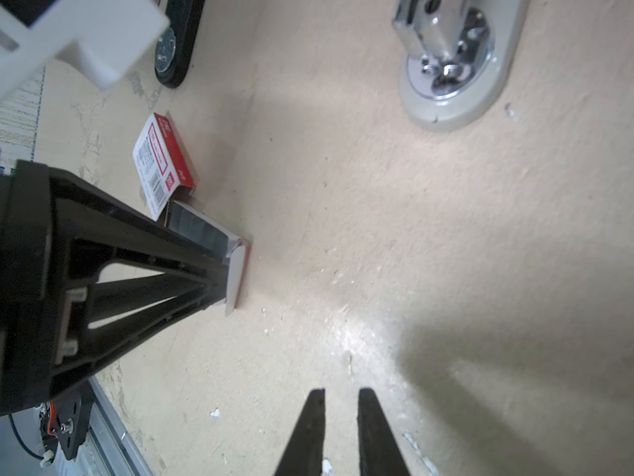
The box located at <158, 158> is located 20 cm from the end effector's fingertips.
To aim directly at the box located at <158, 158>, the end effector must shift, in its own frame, up.
